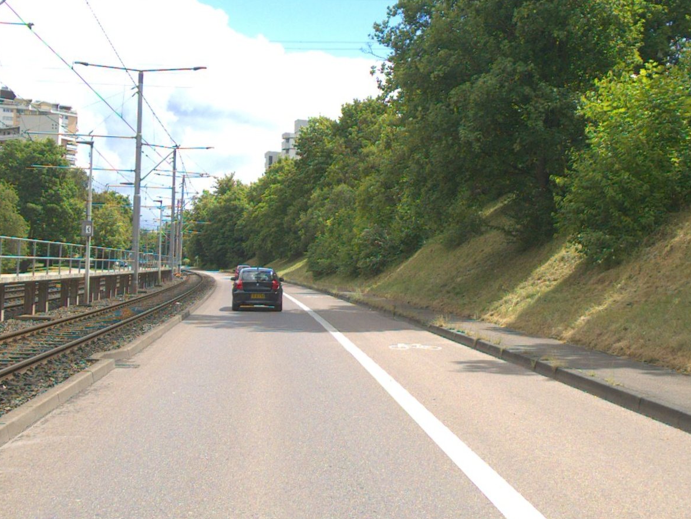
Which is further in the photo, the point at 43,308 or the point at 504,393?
the point at 43,308

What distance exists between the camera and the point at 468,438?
341 inches

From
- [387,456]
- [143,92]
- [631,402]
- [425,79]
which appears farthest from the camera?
[143,92]

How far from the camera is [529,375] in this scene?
45.3ft

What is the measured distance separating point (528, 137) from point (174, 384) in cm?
1830

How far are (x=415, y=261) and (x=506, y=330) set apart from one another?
26.5 metres

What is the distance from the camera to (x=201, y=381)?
12654 millimetres

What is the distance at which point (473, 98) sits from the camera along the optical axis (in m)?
27.0

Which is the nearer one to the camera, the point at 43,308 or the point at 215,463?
the point at 215,463

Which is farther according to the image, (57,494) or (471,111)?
(471,111)

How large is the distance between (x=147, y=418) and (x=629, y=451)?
15.0 ft

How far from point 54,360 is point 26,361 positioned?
0.68 m

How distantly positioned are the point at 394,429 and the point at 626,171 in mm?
13812

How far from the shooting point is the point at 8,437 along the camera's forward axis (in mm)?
7933

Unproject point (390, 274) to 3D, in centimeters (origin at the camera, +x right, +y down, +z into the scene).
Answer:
(238, 77, 5016)

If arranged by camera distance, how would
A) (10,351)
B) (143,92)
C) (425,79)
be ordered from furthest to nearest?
(143,92) → (425,79) → (10,351)

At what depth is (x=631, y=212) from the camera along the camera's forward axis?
2123 centimetres

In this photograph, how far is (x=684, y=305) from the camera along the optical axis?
15510 millimetres

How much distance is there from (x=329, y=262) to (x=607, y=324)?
52.2 m

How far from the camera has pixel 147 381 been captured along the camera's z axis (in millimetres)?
12403

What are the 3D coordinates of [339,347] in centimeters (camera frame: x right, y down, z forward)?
(-12, 162, 1831)

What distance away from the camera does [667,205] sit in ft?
69.5

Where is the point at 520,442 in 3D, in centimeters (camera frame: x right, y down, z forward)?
(155, 155, 847)
